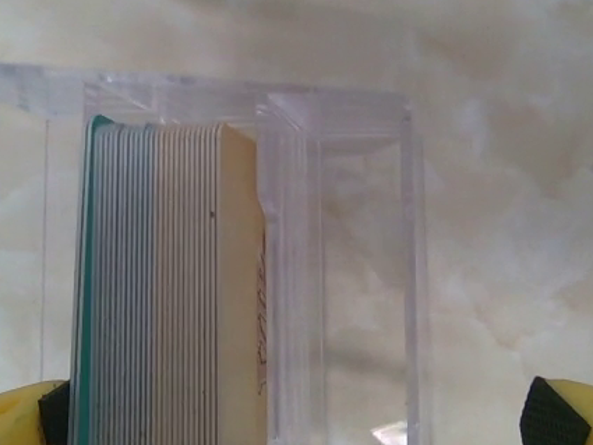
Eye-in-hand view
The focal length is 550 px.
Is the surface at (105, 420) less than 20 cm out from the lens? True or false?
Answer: True.
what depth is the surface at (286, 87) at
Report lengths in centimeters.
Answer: About 16.4 cm.
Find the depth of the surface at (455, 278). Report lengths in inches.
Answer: About 6.6 in.
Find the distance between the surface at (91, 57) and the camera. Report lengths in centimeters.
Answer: About 15.9 cm.
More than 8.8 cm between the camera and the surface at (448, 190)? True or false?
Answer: True.
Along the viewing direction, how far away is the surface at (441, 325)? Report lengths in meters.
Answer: About 0.167 m.
